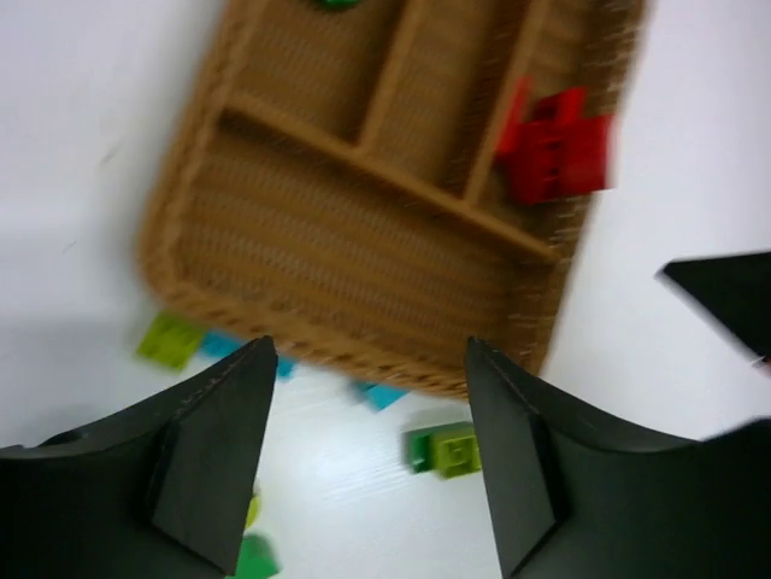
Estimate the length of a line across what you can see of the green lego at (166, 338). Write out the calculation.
Actual span ~ 3.0 cm
Edges: (149, 330), (193, 353)
Span in pixels = sqrt((193 - 149)**2 + (353 - 330)**2) = 50 px
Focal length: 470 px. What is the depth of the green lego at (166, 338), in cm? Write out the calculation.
Distance from the camera = focal length * actual span / span in pixels = 470 * 3.0 / 50 = 28.2 cm
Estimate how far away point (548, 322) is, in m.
0.36
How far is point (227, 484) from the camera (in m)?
0.11
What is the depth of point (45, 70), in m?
0.28
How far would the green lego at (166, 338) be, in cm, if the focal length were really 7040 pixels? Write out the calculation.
Distance from the camera = focal length * actual span / span in pixels = 7040 * 3.0 / 50 = 422.4 cm
